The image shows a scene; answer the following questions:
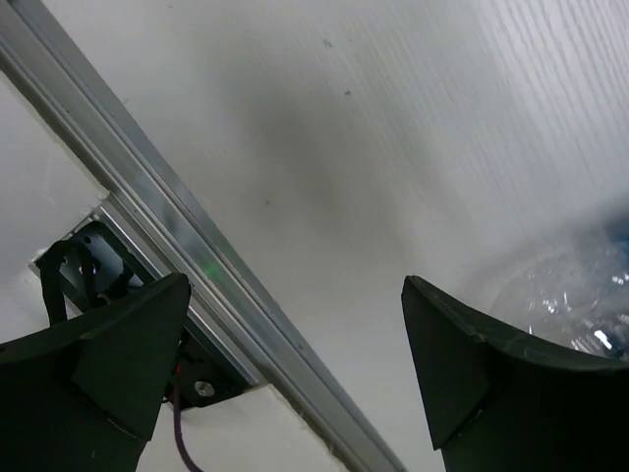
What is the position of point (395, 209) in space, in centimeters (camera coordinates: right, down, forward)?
(5.6, -1.9, 24.3)

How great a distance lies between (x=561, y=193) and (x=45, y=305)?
400 millimetres

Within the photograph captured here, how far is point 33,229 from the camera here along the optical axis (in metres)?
0.315

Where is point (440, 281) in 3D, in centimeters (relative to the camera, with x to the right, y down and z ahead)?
(9.0, 2.8, 26.0)

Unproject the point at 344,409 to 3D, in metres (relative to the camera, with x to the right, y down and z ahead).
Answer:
(0.034, 0.152, 0.345)

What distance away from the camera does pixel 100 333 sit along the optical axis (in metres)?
0.089

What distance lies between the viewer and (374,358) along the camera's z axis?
1.005 feet

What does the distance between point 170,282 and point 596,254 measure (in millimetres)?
238

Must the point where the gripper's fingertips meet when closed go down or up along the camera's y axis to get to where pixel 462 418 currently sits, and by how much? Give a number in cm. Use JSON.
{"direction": "down", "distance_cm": 2.6}

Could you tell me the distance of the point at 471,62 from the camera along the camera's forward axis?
19.5 cm

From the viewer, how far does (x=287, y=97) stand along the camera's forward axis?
0.739 feet

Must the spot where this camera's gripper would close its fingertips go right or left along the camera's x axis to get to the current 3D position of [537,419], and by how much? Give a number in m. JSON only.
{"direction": "right", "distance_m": 0.042}

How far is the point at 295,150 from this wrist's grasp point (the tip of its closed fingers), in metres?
0.116

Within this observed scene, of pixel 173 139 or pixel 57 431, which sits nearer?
pixel 57 431

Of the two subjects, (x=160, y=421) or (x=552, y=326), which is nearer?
(x=552, y=326)

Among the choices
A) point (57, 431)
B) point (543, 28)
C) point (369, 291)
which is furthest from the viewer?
point (369, 291)

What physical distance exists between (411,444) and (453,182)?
0.820 ft

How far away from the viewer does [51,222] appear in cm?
30.7

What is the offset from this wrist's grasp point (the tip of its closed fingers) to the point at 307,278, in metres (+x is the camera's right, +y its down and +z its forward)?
(0.005, 0.012, 0.136)

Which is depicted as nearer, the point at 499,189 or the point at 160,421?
the point at 499,189

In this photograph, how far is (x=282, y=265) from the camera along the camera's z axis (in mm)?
285

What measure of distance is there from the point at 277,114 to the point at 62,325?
17.4 centimetres

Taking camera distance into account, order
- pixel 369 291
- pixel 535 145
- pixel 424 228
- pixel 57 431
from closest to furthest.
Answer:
pixel 57 431 → pixel 535 145 → pixel 424 228 → pixel 369 291

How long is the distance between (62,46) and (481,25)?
25.0 cm

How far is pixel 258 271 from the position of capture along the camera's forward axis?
0.293m

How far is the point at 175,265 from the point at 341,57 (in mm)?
208

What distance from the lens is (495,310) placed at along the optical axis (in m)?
0.260
